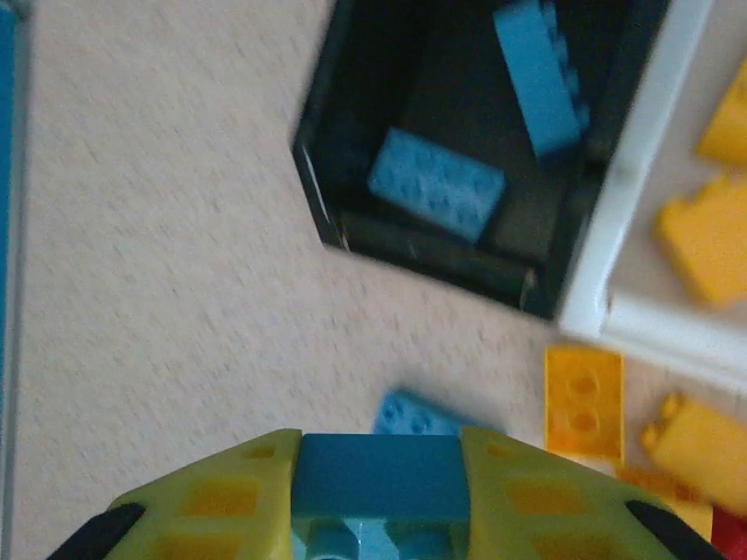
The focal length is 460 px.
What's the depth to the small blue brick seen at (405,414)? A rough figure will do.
approximately 231 mm
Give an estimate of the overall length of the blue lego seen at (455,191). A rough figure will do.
approximately 65 mm
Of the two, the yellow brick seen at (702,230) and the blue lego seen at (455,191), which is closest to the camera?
the yellow brick
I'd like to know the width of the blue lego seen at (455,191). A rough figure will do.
approximately 34 mm
